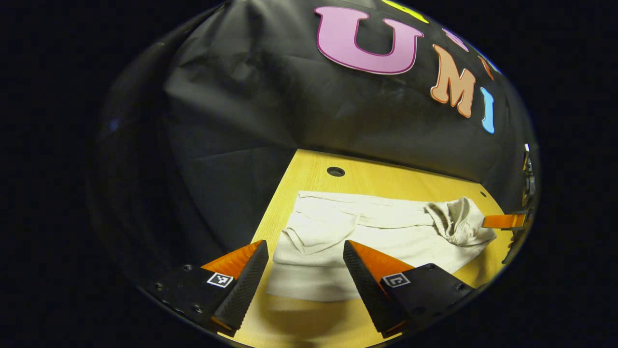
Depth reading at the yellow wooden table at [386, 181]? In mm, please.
Roughly 431 mm
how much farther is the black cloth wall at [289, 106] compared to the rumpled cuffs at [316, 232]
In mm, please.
Roughly 170 mm
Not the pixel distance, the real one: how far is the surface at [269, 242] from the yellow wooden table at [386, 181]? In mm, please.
Roughly 384 mm
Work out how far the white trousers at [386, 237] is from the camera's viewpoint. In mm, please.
Roughly 229 mm
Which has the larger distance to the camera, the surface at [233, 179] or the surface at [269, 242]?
The surface at [233, 179]
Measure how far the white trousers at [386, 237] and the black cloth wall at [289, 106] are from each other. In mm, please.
Roughly 437 mm
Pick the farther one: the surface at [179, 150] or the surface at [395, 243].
The surface at [179, 150]
